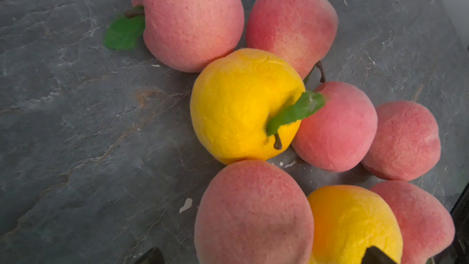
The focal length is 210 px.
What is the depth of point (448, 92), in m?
0.385
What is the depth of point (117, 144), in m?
0.145
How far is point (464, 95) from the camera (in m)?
0.414
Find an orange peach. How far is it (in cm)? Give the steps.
Location: (292, 20)
Edge pixels: (255, 3), (330, 46)
Span in pixels = √((330 - 255)² + (46 - 3)²) = 86 px
Real span ≈ 6.6 cm
Distance from the camera = focal length · real span / span in pixels = 210 · 6.6 / 86 = 16.1 cm
